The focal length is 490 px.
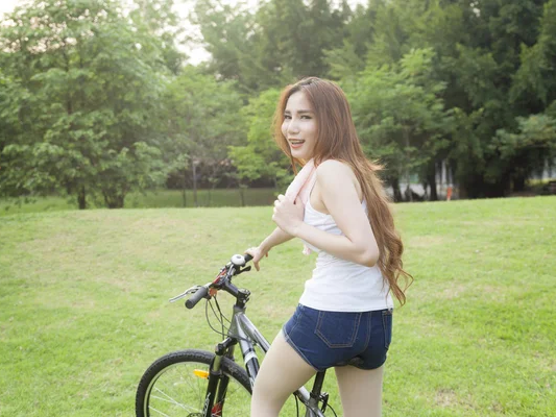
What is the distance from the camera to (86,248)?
28.3ft

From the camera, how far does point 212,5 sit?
104 ft

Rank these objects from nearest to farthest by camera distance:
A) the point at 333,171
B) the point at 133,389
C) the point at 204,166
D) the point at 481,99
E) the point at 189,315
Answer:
the point at 333,171 < the point at 133,389 < the point at 189,315 < the point at 481,99 < the point at 204,166

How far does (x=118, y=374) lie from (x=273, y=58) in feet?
81.3

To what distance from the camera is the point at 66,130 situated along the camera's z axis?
1626cm

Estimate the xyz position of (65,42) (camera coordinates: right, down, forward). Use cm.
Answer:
(-706, -552, 1625)

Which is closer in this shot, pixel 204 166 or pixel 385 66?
pixel 385 66

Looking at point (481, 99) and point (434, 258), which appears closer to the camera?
point (434, 258)

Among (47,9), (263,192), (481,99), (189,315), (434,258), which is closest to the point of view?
(189,315)

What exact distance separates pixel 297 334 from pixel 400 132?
58.7ft

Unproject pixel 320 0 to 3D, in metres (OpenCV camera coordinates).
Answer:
(2.28, -11.09, 26.26)

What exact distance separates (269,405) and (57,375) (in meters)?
3.11

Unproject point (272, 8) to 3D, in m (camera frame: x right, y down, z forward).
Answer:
(-0.28, -10.76, 26.50)

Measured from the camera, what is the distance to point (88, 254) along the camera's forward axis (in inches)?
327

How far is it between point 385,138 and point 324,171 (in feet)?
57.6

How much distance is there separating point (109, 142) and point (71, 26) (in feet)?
12.5

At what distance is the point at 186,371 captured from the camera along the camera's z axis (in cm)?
244

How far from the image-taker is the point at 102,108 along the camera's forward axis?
1679 cm

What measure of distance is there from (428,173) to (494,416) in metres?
19.3

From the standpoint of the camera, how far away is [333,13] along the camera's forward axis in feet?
87.9

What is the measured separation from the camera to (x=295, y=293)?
619 centimetres

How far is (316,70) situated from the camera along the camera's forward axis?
26229 millimetres

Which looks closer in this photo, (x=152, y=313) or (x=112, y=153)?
(x=152, y=313)
